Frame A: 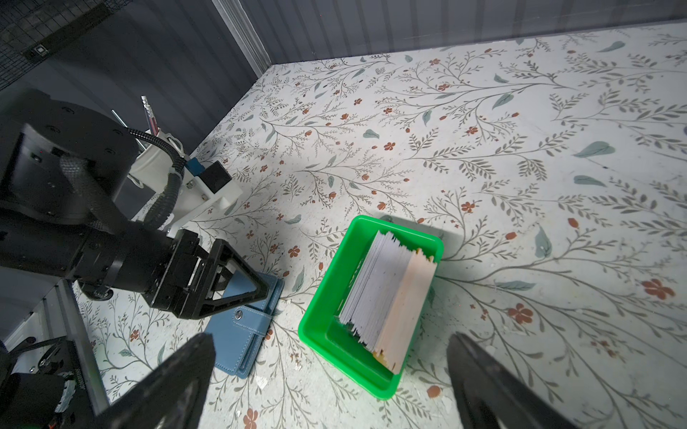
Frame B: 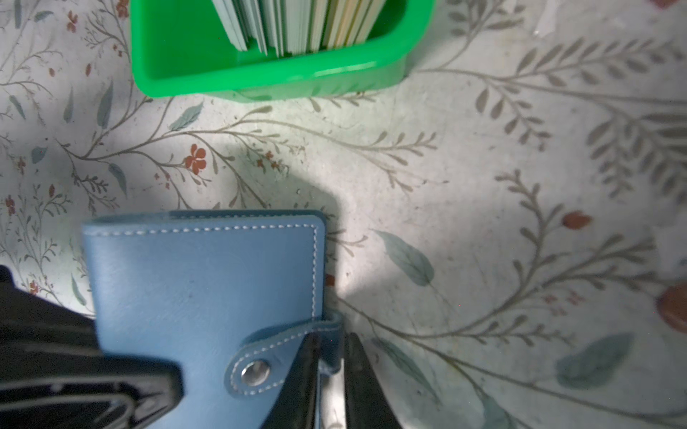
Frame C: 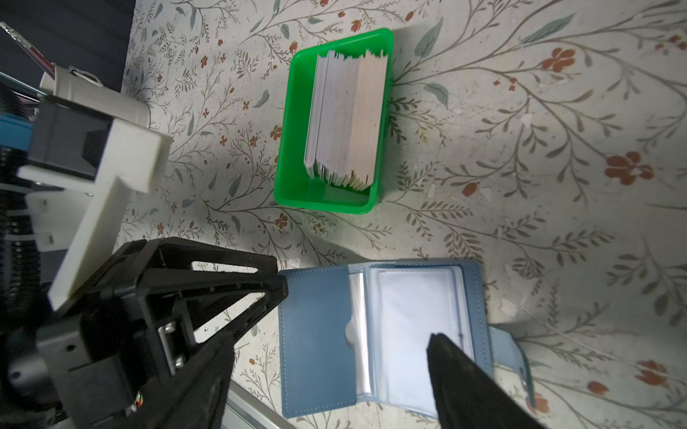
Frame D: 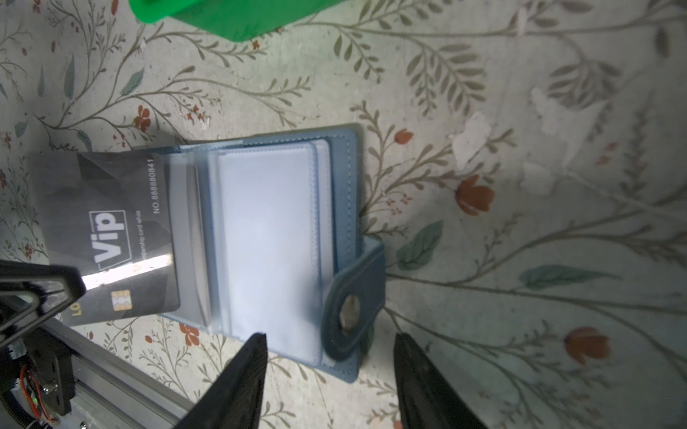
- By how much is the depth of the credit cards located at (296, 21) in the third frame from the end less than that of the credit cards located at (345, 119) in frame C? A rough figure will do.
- 102 mm
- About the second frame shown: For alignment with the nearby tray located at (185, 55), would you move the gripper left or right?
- left
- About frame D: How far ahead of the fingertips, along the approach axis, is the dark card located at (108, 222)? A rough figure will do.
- 47 mm
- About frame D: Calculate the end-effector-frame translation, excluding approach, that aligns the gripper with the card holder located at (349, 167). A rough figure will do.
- 8 mm to the right / 58 mm up
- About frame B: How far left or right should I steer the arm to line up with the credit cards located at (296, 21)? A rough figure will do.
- 10 mm to the left
